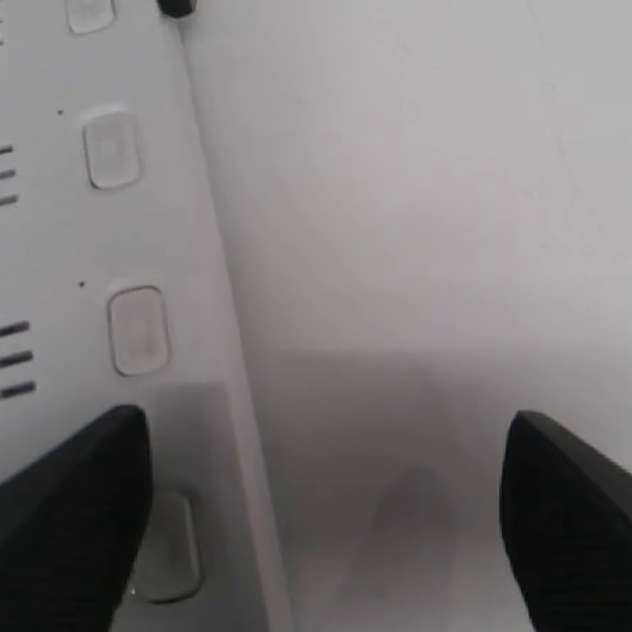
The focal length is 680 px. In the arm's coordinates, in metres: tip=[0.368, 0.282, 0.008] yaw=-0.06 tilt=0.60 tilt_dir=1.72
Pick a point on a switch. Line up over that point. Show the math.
Switch: at (168, 548)
Going straight down, the gripper lands at: (337, 490)
Offset right in the picture ≈ -0.026 m
Offset up in the picture ≈ -0.010 m
Picture right, in the arm's axes = (cos(yaw), sin(yaw)) = (cos(-0.06), sin(-0.06)) = (0.998, -0.060)
Picture up, in the arm's axes = (-sin(yaw), cos(yaw)) = (0.060, 0.998)
Move = offset right × picture right + offset up × picture up = -0.026 × (0.998, -0.060) + (-0.010) × (0.060, 0.998) = (-0.027, -0.008) m
Target = tip + move = (0.368, 0.282) + (-0.027, -0.008) = (0.341, 0.274) m
Length of the move = √((-0.027)² + (-0.008)²) = 0.028 m
Lined up to begin with (within 0.02 m)? 0.028 ≥ 0.02, so no
